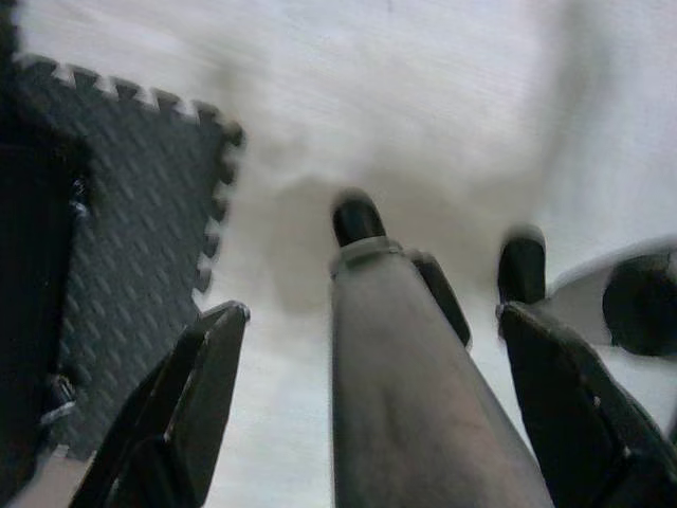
- Could you work out the distance between the surface at (104, 377) and the surface at (642, 266) in inches?
= 26.6
- So how far away from us is the surface at (166, 80) in this picture in inches?
= 22.5
- camera distance: the surface at (642, 266) less than the surface at (287, 73)? Write 1 for yes and 0 for no.
= 1
- I'd like to know the distance between the surface at (166, 80) and the surface at (543, 210). I need it in inches.
= 22.1
- So how far away from us is the surface at (227, 292) in this picture in inches?
= 24.3
- how far away is the surface at (543, 210) from the camera in this shot
I need it in inches.
= 25.2
